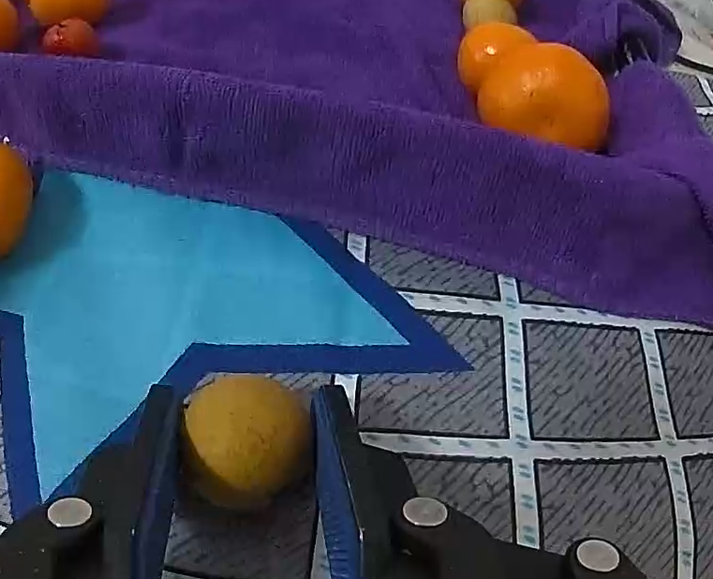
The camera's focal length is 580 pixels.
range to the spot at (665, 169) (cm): 14
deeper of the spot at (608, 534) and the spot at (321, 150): spot at (321, 150)
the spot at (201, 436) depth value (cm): 10
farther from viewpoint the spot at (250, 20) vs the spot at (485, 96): spot at (250, 20)
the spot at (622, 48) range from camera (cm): 20
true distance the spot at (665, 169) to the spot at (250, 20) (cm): 17
